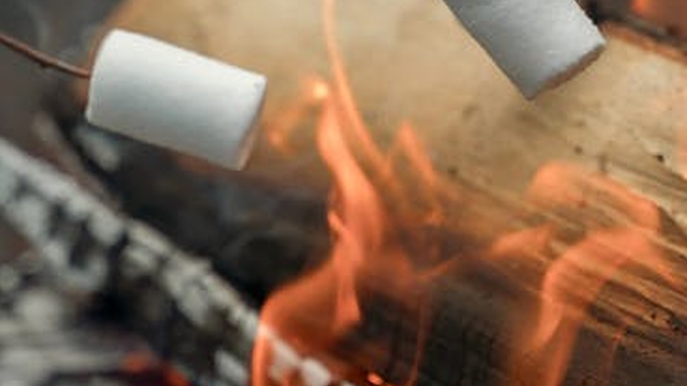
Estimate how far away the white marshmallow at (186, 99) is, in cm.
97.3
